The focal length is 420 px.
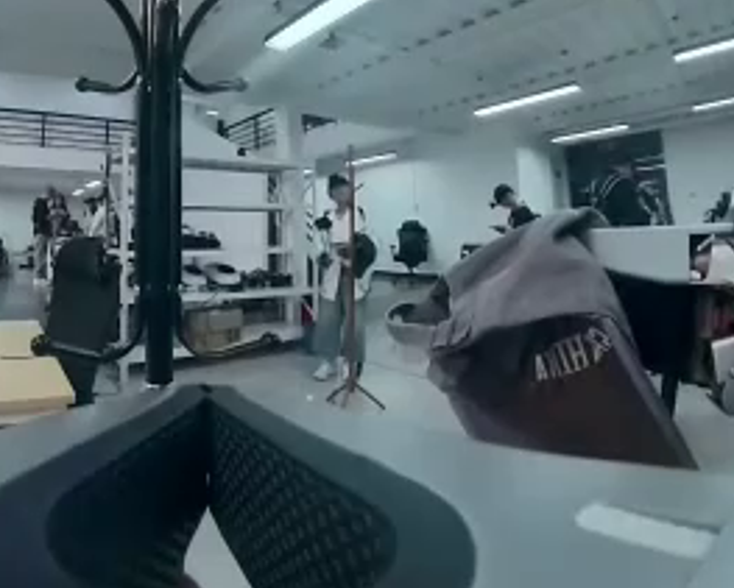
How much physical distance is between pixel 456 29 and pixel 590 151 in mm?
3389

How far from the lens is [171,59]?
376 mm

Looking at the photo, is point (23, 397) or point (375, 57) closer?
point (23, 397)

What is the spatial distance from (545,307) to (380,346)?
407.8cm

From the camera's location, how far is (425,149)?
5.406 m

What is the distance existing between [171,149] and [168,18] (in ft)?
0.535

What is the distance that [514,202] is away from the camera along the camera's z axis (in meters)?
4.532

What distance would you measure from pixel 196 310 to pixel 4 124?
405.7 centimetres

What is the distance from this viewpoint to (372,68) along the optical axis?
156.45 inches

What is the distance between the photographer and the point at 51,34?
2.243 metres

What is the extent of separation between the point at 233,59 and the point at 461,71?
8.016 ft

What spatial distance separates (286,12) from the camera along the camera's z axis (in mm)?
2686

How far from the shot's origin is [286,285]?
435.5cm

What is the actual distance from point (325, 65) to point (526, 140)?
115.19 inches

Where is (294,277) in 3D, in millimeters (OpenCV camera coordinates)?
(-743, -163, 4455)

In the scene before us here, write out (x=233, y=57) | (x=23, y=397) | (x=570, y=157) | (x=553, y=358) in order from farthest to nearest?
(x=570, y=157)
(x=233, y=57)
(x=23, y=397)
(x=553, y=358)

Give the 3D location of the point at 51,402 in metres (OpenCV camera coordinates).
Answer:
(-0.724, 0.312, 0.842)

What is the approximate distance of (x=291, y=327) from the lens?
4.380m

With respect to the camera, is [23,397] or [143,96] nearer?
[143,96]

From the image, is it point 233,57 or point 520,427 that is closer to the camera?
point 520,427

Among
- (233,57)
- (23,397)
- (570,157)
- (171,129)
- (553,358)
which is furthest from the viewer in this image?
(570,157)

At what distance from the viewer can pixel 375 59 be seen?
378.8cm

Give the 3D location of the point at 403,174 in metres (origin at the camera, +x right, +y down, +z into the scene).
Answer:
(0.519, -1.528, 5.537)
